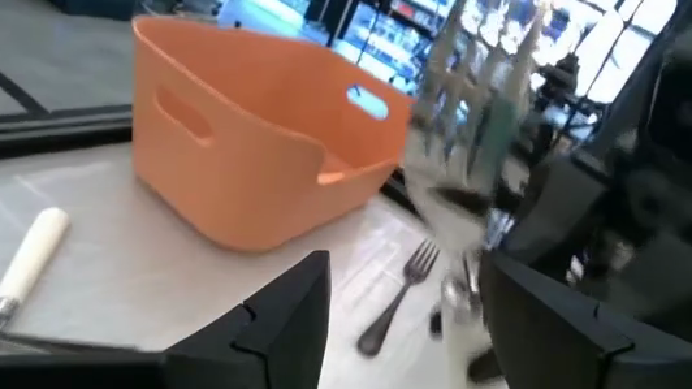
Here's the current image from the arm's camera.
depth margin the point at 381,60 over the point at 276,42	3716 millimeters
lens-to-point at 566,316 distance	68 millimeters
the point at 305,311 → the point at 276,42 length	433 millimeters
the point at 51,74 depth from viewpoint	2237 millimeters
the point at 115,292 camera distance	270 millimeters
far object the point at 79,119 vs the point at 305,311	the point at 79,119
